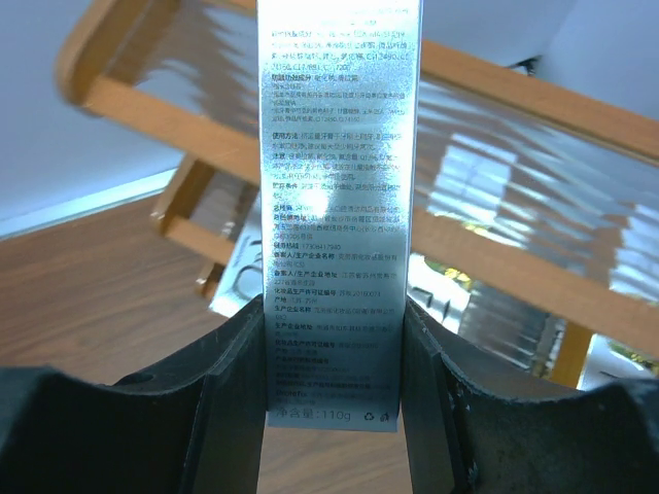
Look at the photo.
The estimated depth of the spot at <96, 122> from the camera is 420 mm.
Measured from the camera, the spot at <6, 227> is 532 mm away.
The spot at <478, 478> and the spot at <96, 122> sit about 483 mm from each other.
